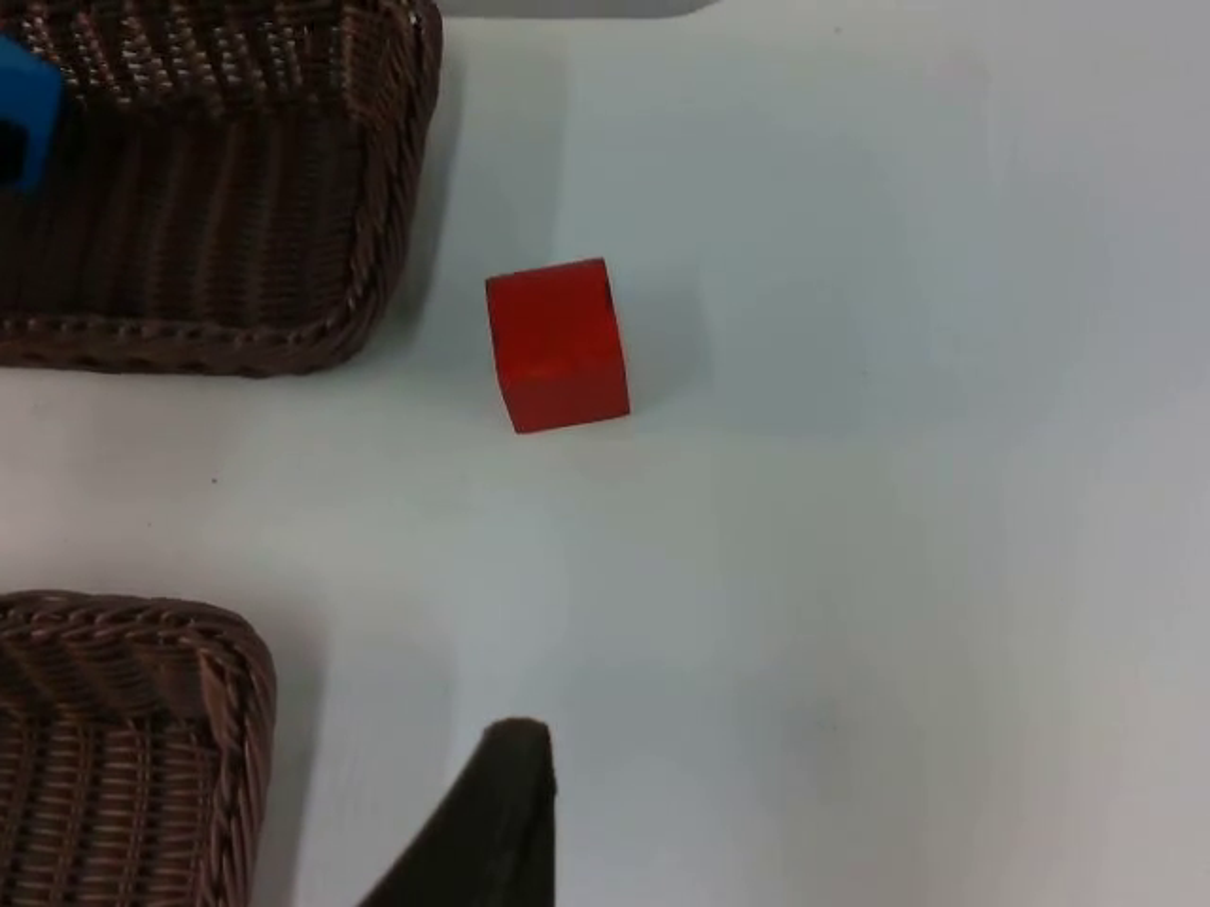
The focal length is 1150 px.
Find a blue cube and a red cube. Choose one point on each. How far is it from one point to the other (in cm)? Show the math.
Blue cube: at (31, 84), depth ≈ 45.4 cm
Red cube: at (560, 367), depth ≈ 44.1 cm
Offset in the image plane ≈ 23.6 cm
Depth offset = 45.4 - 44.1 = 1.3 cm
Distance = √(offset in the image plane² + depth offset²) = √(23.6² + 1.3²) = 23.6 cm
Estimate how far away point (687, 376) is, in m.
0.489
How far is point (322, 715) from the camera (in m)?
0.443
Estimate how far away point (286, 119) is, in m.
0.545
